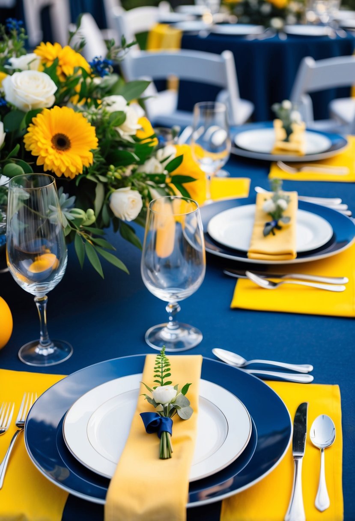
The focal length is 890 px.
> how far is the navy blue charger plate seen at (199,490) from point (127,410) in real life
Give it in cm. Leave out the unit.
15.6
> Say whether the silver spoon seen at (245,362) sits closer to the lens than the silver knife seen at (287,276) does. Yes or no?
Yes
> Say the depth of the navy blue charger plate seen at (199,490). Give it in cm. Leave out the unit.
92.4
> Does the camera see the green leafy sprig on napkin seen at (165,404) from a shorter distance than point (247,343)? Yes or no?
Yes
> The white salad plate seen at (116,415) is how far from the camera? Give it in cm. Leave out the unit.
103.3
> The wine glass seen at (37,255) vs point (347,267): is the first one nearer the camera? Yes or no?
Yes
